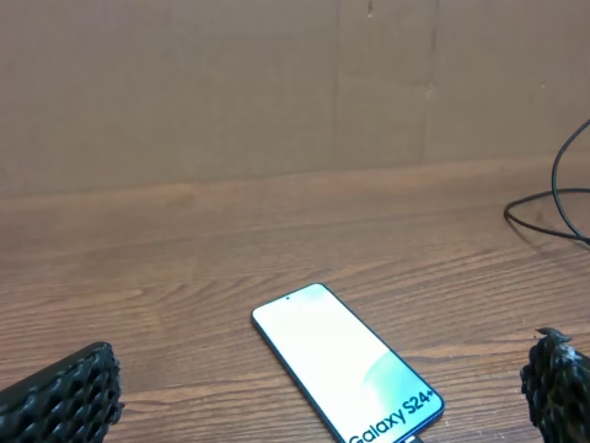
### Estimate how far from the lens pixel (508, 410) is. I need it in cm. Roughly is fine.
26 centimeters

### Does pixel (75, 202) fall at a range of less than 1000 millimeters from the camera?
yes

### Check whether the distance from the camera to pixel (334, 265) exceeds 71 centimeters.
no

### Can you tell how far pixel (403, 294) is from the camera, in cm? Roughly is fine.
36 centimeters

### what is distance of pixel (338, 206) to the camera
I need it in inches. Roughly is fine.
21 inches

